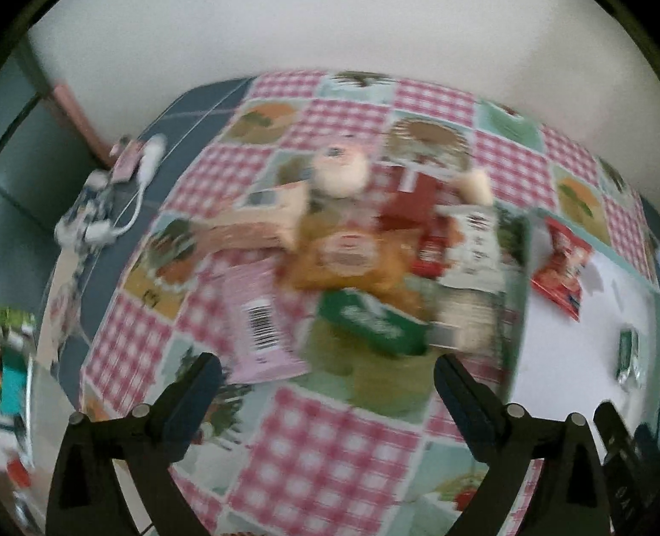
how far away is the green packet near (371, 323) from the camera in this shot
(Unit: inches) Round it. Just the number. 7
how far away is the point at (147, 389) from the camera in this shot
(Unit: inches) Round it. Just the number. 8
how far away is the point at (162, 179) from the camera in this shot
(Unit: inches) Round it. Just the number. 13
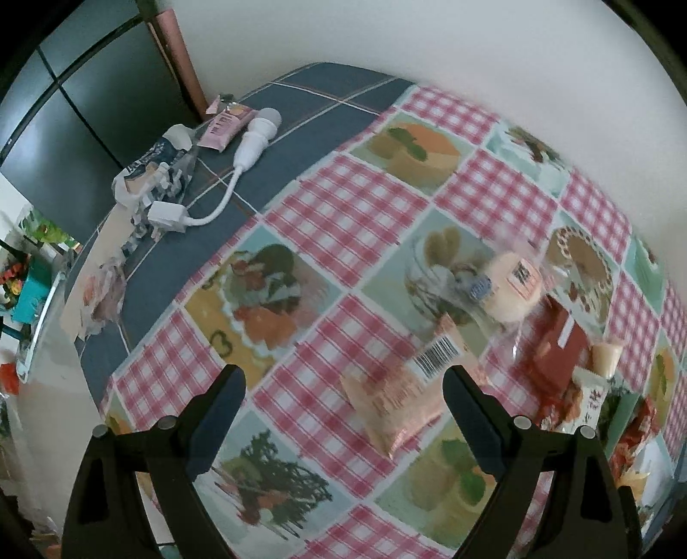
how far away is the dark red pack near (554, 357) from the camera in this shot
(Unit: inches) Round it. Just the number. 6
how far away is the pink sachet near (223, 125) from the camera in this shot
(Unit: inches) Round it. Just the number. 12
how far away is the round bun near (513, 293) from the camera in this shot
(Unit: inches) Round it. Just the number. 6
